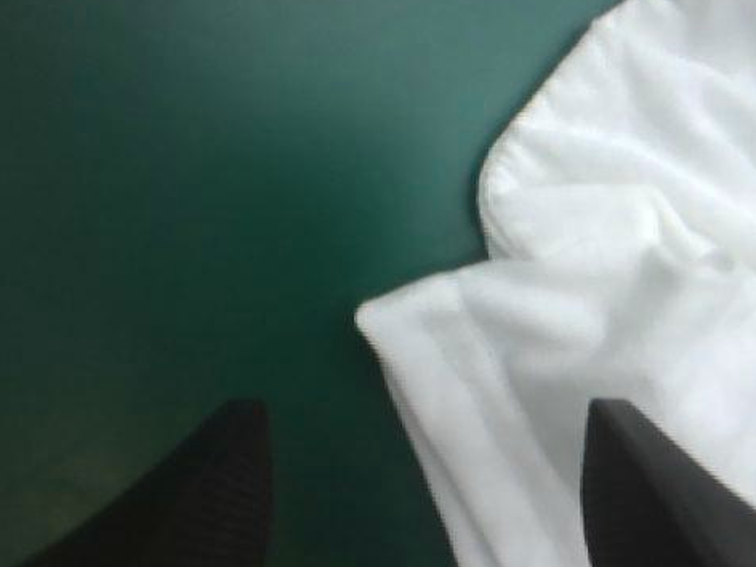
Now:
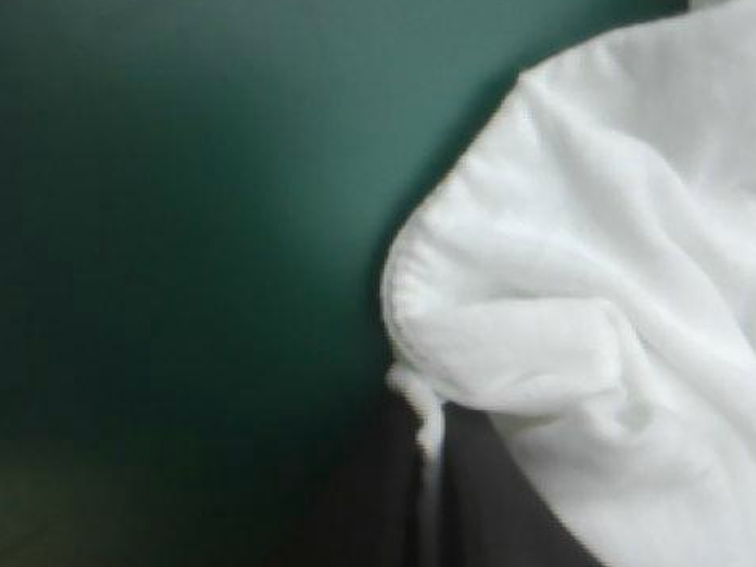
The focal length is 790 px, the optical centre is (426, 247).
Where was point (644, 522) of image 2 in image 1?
[726, 354]
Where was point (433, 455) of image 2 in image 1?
moved
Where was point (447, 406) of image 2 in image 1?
moved
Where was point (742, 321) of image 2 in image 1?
out of view
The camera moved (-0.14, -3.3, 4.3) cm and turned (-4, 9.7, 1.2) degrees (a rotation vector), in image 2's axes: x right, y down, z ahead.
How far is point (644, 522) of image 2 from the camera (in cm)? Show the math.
Match in image 1: (726, 354)
Lens distortion: small
Corrected for the turn = (726, 354) rotated by (4, -9.7, -1.2) degrees = (581, 290)
Disparity in y = 290 - 522 = -232 px
Pixels from centre = 290 - 247 = 43 px
Depth = (focal length · move down - pixels from centre · move ahead) / disparity = (790 · (-3.3) - 43 · 4.3) / (-232) = (-2607 - 184.9) / (-232) = -2791.9 / (-232) = 12.0 cm
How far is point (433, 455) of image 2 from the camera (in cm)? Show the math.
Match in image 1: it moved, so can't triangulate
Depth by eye ≈ 10.2 cm
